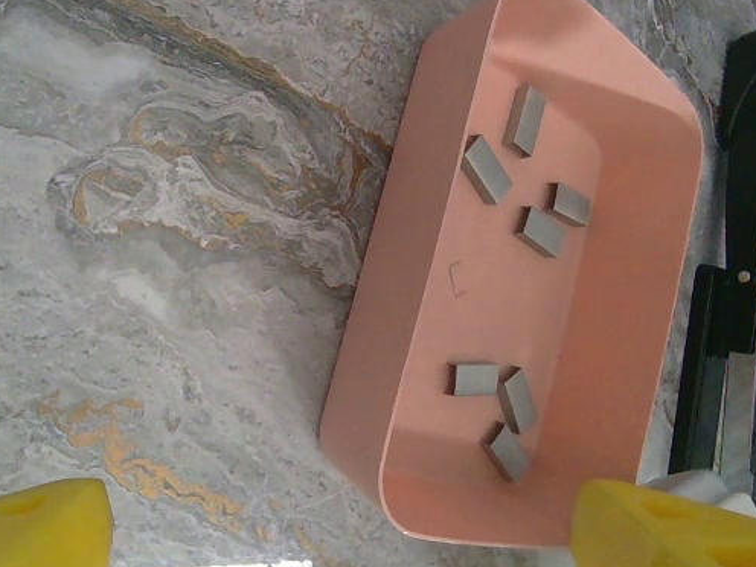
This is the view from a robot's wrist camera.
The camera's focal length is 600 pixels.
Getting the staples to the salmon tray @ (x=371, y=304) means moving it which way on screen, right or left? Left
Is the gripper pointing at the pink tray @ (x=401, y=304) with an error of more than 0.9 cm? Return a boolean. True
If the gripper moves 13 cm forward, will its fingertips undershoot the black stapler? Return a boolean. True
Hey, can you tell whether the gripper is left or right of the black stapler in this picture? Left
in the photo, does the black stapler have to go down or up to get to the salmon tray @ (x=371, y=304)? Down
Considering only the image's vertical axis, to reach the pink tray @ (x=401, y=304), which way does the staples need to move? Down
In this wrist-camera image, is the pink tray @ (x=401, y=304) closer to the camera than the black stapler or farther from it? Closer
In this wrist-camera image, is the black stapler farther from the camera than the salmon tray @ (x=371, y=304) or closer to it? Farther
